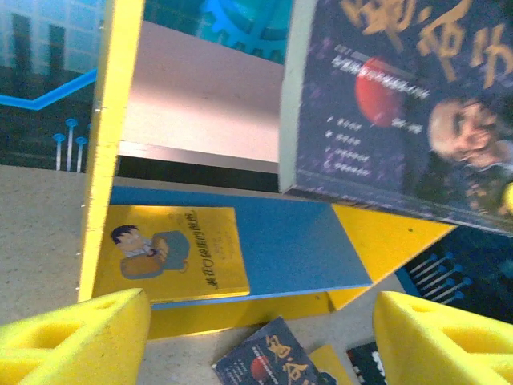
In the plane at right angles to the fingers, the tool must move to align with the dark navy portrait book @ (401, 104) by 8 cm right and 4 cm up.
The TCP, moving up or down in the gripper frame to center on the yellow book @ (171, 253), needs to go 20 cm down.
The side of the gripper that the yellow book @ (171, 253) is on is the left.
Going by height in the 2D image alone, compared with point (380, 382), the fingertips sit higher.
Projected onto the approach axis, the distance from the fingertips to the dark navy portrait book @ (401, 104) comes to 12 cm.
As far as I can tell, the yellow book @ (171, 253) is 44 cm from the camera.
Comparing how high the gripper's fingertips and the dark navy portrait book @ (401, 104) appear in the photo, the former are lower.
